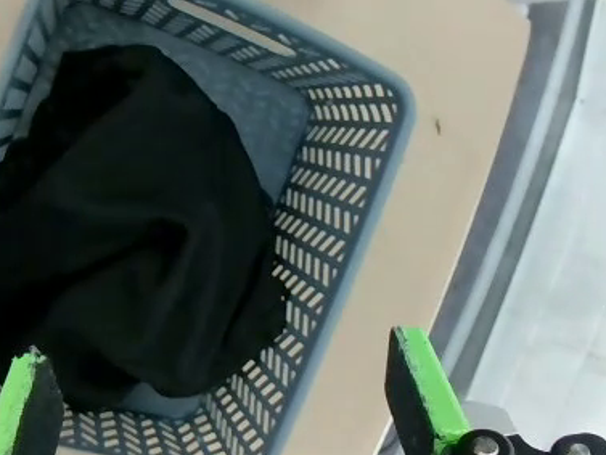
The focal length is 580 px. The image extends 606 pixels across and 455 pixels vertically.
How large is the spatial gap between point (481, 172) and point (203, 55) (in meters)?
0.278

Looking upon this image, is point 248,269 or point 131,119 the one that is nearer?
point 131,119

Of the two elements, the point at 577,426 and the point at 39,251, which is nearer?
the point at 39,251

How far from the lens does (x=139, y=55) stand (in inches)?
11.75

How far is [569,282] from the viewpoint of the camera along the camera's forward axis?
58.49 inches

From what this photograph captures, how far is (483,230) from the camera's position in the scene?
1.623 m

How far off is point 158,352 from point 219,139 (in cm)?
13.6

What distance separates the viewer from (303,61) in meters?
0.352

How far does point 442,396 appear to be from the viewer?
11.1 cm

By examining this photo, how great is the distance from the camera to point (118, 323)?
33.1 cm

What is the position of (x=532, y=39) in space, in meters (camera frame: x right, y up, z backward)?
(0.685, 0.547, -1.581)

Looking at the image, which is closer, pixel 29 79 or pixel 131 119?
pixel 131 119

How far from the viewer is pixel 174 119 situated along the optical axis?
302 mm

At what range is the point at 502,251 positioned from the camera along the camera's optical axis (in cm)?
165.3

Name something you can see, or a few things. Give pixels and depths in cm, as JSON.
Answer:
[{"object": "plain black garment", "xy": [127, 233], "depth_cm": 30.3}, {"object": "matching basket", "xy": [349, 163], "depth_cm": 37.5}]

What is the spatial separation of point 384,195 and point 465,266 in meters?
1.350

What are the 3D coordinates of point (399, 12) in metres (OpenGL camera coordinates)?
(0.082, 0.177, -0.460)

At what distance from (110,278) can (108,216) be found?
0.149 feet
